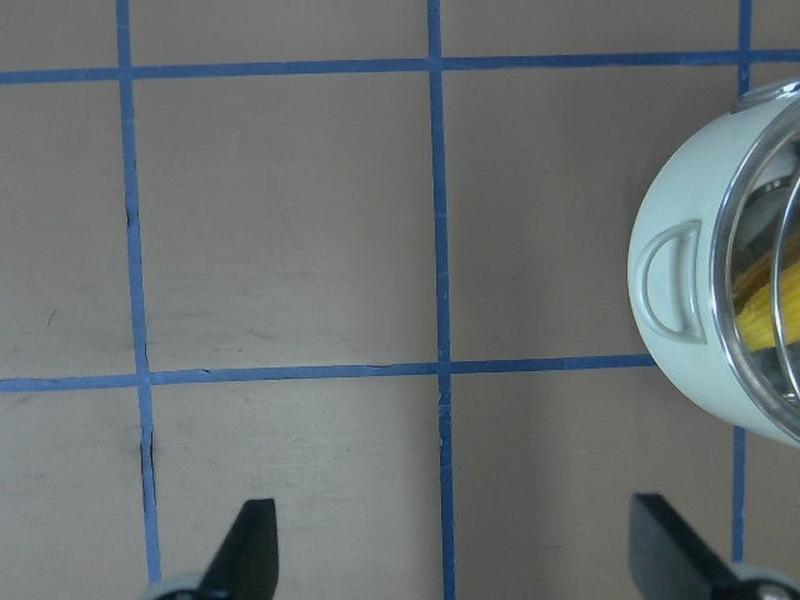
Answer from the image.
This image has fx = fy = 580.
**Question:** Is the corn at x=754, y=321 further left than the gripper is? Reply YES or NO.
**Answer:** NO.

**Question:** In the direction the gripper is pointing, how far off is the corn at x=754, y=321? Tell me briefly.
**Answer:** Approx. 23.0 cm.

